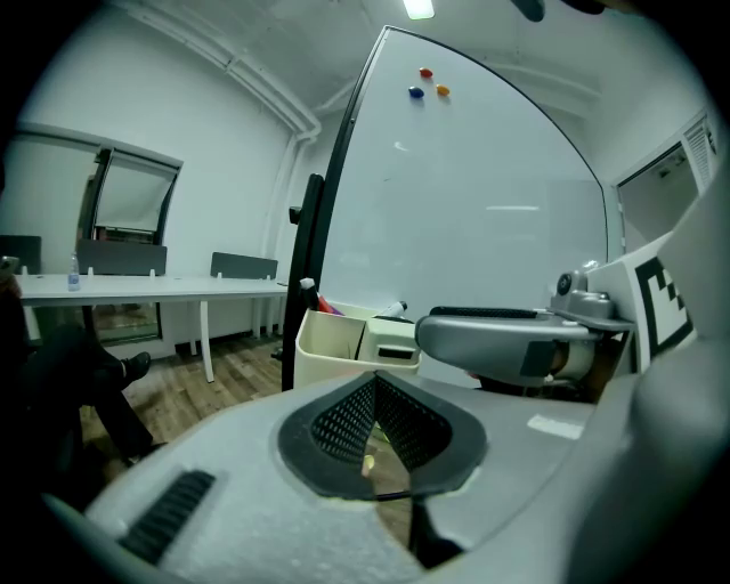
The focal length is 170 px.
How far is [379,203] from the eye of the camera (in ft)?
0.74

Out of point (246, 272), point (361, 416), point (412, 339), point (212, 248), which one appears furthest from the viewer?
point (246, 272)

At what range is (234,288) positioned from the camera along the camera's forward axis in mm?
1225

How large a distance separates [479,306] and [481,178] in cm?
22.2

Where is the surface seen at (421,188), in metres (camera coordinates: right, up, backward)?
(0.080, 0.150, -0.229)

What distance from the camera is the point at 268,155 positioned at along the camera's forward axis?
1.64 m

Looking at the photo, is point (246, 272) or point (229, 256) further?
point (246, 272)

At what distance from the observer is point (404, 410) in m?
0.08

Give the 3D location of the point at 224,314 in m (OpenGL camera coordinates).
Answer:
(-1.638, -0.284, -1.619)

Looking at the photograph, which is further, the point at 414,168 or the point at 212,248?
the point at 212,248

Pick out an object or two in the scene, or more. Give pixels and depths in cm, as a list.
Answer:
- box (333, 346): 18.7 cm

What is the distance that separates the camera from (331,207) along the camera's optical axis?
21.9 cm

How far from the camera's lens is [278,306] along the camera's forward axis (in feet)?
7.75

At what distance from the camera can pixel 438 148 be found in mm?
223

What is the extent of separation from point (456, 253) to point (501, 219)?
121 mm

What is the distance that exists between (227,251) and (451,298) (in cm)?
217.4

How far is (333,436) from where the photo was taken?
0.212 feet

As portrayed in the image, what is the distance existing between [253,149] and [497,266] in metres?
2.50
